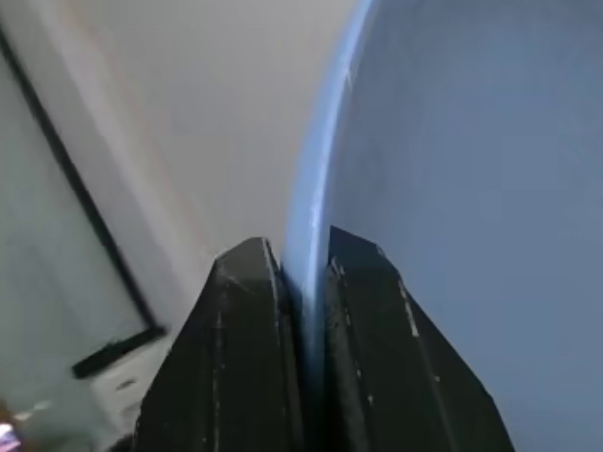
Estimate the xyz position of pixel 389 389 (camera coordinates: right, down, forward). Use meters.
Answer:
(0.008, 0.016, 0.066)

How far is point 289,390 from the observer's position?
0.213ft

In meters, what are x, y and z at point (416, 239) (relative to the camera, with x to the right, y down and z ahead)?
(0.021, 0.002, 0.126)

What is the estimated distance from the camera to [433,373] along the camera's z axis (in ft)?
0.226

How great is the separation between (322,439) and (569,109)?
12.3 centimetres

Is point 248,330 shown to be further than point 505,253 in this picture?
No

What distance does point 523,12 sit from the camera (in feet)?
0.501

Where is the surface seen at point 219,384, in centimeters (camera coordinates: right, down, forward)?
(-0.8, 1.5, 6.5)

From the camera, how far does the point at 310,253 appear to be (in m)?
0.078

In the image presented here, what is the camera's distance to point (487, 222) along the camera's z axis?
0.143 metres

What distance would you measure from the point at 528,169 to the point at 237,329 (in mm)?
105

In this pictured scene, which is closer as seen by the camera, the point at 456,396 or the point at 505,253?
the point at 456,396

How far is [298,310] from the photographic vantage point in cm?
7.7

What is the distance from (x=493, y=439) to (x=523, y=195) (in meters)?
0.095

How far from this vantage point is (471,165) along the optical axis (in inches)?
5.53

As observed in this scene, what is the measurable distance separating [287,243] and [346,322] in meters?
0.014

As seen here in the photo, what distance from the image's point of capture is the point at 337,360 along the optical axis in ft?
0.233

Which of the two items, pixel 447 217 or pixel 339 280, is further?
pixel 447 217

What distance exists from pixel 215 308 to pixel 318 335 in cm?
1.2

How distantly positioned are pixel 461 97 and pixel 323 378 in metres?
0.084

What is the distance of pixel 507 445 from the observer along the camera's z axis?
0.219ft
